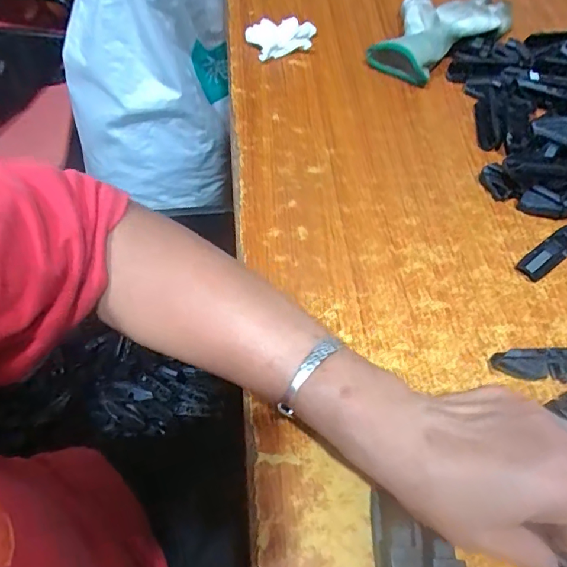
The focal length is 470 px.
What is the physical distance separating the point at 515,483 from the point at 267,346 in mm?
138

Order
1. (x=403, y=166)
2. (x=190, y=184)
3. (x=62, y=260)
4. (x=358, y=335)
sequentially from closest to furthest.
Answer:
(x=62, y=260) → (x=358, y=335) → (x=403, y=166) → (x=190, y=184)

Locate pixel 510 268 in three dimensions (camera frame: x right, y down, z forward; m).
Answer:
(0.185, -0.011, 0.393)

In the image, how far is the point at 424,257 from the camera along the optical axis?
392mm

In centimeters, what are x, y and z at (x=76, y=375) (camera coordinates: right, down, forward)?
(-33.9, 15.1, 74.0)

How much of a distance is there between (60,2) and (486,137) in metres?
1.00

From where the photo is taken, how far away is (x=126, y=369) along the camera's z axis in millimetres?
750

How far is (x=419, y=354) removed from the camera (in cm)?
33.9

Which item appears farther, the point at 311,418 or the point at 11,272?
the point at 311,418

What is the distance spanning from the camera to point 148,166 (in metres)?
0.83

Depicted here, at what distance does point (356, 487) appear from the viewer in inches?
11.03

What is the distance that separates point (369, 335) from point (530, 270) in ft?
0.47

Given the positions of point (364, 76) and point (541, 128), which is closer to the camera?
point (541, 128)

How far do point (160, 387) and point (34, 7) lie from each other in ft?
2.93

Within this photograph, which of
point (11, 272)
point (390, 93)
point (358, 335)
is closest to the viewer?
point (11, 272)

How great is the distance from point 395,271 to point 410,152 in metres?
0.15

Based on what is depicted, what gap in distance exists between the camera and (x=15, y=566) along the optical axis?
0.19 metres

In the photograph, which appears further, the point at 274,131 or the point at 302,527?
the point at 274,131

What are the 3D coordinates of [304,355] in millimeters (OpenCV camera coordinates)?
(11, 40, 251)

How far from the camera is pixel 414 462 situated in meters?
0.23

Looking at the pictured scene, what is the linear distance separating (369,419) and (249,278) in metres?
0.11

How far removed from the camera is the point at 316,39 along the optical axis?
552 millimetres

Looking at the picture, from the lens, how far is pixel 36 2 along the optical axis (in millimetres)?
1038
